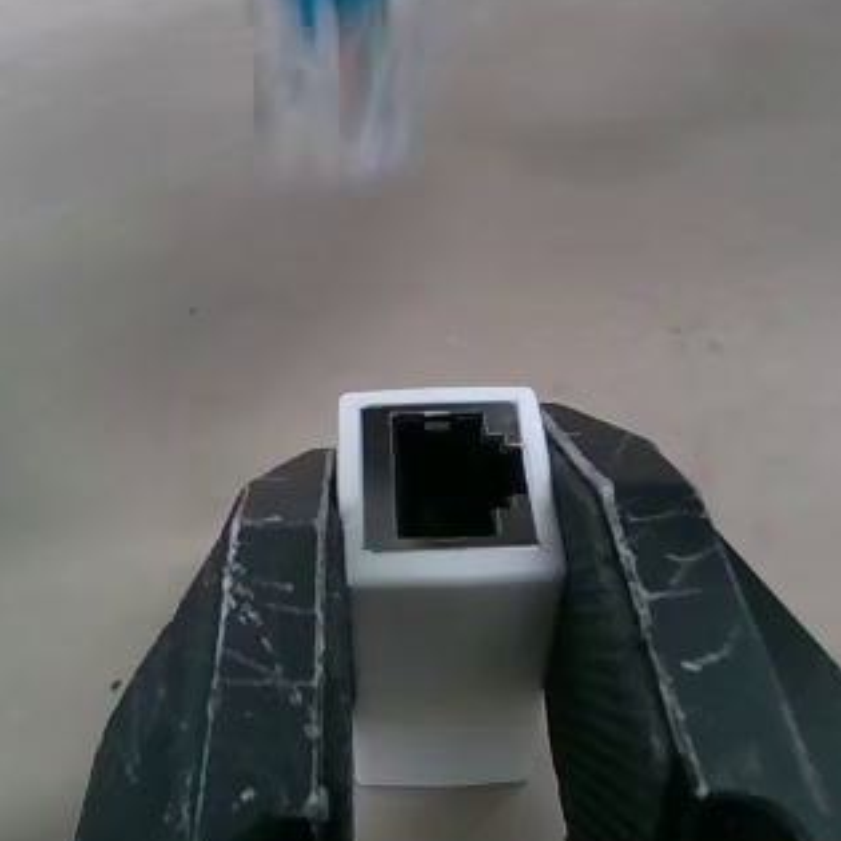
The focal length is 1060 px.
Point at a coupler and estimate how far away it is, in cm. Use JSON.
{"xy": [447, 575], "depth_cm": 8.0}
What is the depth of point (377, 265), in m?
0.14
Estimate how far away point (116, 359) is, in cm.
13.8
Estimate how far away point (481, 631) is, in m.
0.08
